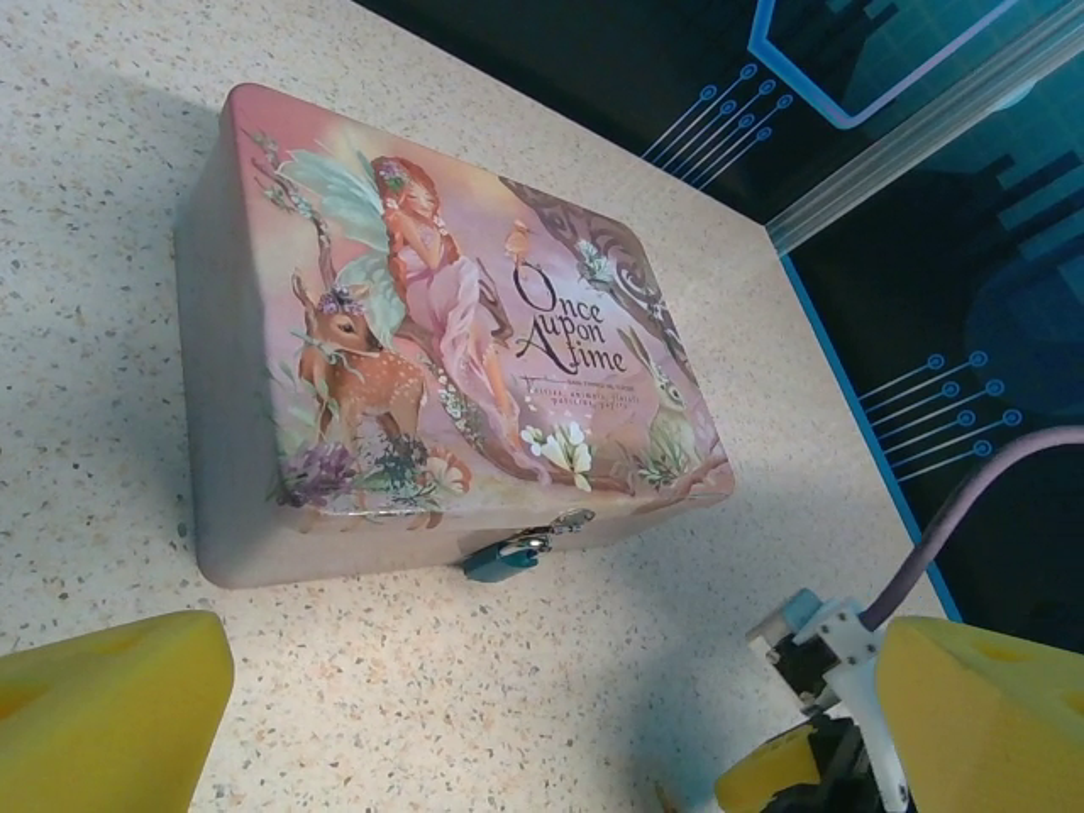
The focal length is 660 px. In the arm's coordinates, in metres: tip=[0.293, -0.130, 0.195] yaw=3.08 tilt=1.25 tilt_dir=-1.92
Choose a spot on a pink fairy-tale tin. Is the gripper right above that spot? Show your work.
Pink fairy-tale tin: at (437, 363)
Going straight down, the gripper lands at: (171, 791)
Offset right in the picture ≈ 0.025 m
Offset up in the picture ≈ 0.135 m
Picture right, in the arm's axes = (cos(yaw), sin(yaw)) = (cos(3.08), sin(3.08)) = (-0.998, 0.062)
Picture up, in the arm's axes = (-sin(yaw), cos(yaw)) = (-0.062, -0.998)
Move = offset right × picture right + offset up × picture up = 0.025 × (-0.998, 0.062) + 0.135 × (-0.062, -0.998) = (-0.033, -0.133) m
Goal = tip + move = (0.293, -0.130) + (-0.033, -0.133) = (0.260, -0.263) m
Distance to move = √((-0.033)² + (-0.133)²) = 0.137 m
Lined up (within 0.02 m)? 0.137 ≥ 0.02, so no
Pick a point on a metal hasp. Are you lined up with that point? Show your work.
Metal hasp: at (514, 554)
Going straight down, the gripper lands at: (171, 791)
Offset right in the picture ≈ 0.098 m
Offset up in the picture ≈ 0.097 m
Picture right, in the arm's axes = (cos(yaw), sin(yaw)) = (cos(3.08), sin(3.08)) = (-0.998, 0.062)
Picture up, in the arm's axes = (-sin(yaw), cos(yaw)) = (-0.062, -0.998)
Move = offset right × picture right + offset up × picture up = 0.098 × (-0.998, 0.062) + 0.097 × (-0.062, -0.998) = (-0.104, -0.091) m
Goal = tip + move = (0.293, -0.130) + (-0.104, -0.091) = (0.189, -0.221) m
Distance to move = √((-0.104)² + (-0.091)²) = 0.138 m
Lined up (within 0.02 m)? 0.138 ≥ 0.02, so no
